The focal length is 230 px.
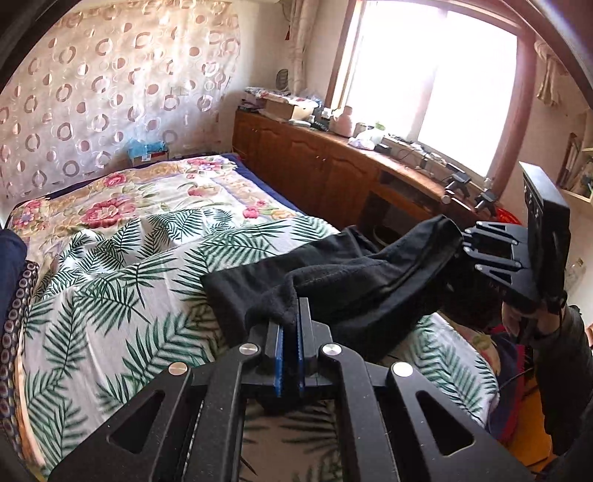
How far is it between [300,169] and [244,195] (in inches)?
26.70

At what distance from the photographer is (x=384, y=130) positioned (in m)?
1.36

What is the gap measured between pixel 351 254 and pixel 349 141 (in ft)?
4.00

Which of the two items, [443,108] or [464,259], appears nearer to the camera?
[464,259]

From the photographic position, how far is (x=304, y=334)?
88 mm

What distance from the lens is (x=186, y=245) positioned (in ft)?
1.02

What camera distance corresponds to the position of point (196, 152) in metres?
1.79

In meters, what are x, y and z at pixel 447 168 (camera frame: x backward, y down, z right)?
(-1.140, -0.514, 0.990)

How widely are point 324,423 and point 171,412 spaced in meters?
0.18

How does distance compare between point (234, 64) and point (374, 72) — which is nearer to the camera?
point (374, 72)

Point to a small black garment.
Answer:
(355, 274)

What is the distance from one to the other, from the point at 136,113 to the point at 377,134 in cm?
180.7

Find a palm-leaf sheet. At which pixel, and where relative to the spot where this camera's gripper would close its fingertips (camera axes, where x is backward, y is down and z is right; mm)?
(111, 296), offset (-83, 21, -219)

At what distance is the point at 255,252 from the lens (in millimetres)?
329

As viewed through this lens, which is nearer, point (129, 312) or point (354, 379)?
point (354, 379)

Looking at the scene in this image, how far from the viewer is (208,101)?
61.81 inches

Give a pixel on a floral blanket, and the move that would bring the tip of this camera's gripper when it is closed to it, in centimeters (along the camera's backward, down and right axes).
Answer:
(156, 192), offset (-76.1, -29.6, -61.2)

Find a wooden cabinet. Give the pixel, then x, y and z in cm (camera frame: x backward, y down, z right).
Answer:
(314, 163), at (-144.8, -57.7, 15.4)

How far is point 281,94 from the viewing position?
160.6 cm

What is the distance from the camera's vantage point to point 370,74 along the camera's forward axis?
1.34 meters

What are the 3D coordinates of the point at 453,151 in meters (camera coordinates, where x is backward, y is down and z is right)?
(-1.176, -0.672, 1.106)
